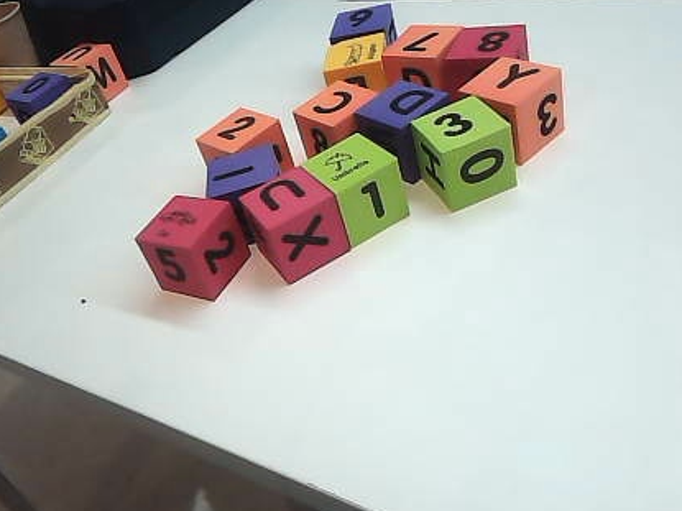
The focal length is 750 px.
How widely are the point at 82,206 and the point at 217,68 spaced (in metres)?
0.238

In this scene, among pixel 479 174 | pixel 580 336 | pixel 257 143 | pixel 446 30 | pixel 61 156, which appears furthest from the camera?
pixel 61 156

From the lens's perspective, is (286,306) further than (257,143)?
No

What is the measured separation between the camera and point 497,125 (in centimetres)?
50.1

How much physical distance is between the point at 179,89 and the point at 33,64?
22.0cm

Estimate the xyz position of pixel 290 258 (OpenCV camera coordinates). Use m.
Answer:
(-0.034, 0.002, 0.492)

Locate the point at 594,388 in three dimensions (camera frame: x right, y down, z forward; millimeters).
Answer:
(128, 67, 389)

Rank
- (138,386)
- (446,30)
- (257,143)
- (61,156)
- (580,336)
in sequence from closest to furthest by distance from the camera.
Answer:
(580,336)
(138,386)
(257,143)
(446,30)
(61,156)

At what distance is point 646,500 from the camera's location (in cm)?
34.0

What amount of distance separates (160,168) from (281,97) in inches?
5.41

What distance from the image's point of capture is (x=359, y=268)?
50.1 centimetres

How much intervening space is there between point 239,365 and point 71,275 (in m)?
0.196

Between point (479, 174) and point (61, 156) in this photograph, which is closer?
point (479, 174)

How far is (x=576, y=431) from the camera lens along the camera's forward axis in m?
0.373

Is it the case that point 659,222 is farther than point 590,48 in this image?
No

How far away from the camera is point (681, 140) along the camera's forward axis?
522 mm

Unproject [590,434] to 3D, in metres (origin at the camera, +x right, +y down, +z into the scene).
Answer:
(0.120, 0.086, 0.370)

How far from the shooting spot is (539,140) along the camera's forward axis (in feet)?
1.793

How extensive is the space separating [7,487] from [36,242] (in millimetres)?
601

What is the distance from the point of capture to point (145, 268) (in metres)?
0.560

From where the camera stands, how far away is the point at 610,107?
0.570 m

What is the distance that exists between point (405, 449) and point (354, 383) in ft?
0.178

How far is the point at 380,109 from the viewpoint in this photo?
55.3 centimetres
